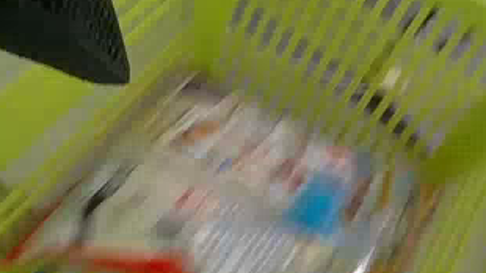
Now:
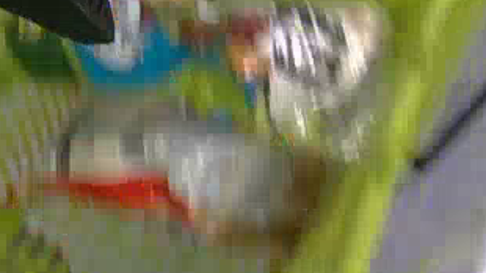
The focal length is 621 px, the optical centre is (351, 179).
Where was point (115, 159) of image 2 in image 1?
[135, 242]
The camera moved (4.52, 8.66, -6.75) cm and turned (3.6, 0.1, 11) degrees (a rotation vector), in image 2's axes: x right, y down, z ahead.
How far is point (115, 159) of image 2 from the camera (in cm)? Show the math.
Match in image 1: (135, 242)
Lens distortion: small
Without the rotation = (135, 242) rotated by (-3.6, -0.1, -11) degrees = (151, 322)
Shift in y = 322 - 159 = 163 px
Pixels from centre = 322 - 179 = 143 px
Depth = (focal length * move down - pixels from centre * move ahead) / shift = (621 * 8.66 - 143 * (-6.75)) / 163 = (5377.86 - (-965.25)) / 163 = 6343.11 / 163 = 38.9 cm
